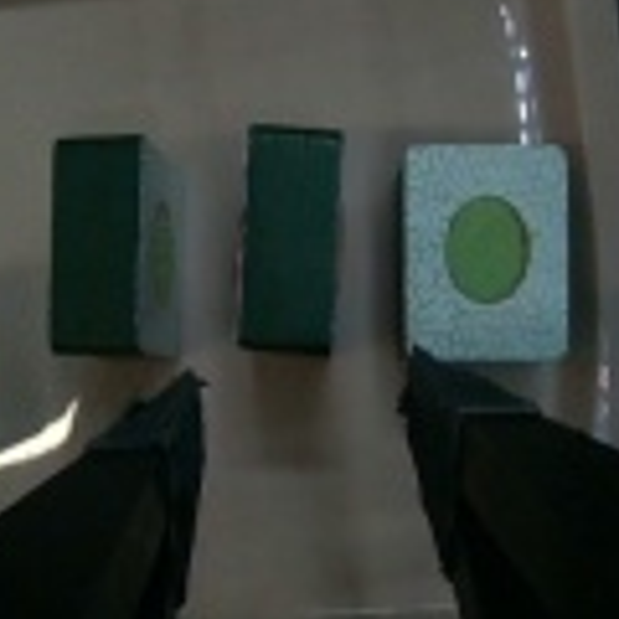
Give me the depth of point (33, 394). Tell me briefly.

About 210 millimetres from the camera.

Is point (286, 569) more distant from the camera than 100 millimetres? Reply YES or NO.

YES.

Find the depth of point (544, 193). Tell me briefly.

Roughly 190 millimetres from the viewpoint.

